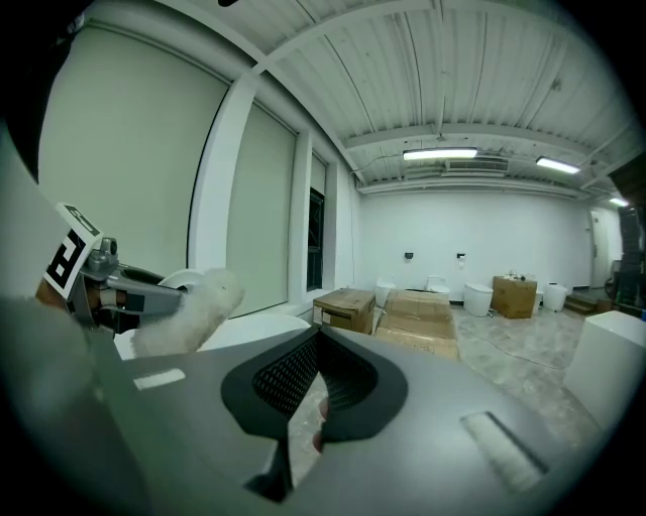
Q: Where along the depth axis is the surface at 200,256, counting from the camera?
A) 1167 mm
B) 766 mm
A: B
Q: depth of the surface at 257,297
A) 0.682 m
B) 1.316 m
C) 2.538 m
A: B
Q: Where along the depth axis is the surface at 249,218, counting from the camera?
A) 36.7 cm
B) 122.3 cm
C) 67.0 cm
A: B
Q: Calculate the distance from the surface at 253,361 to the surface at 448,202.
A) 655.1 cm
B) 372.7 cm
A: B
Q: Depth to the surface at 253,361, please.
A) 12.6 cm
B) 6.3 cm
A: B
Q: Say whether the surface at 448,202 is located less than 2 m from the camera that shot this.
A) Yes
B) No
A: B
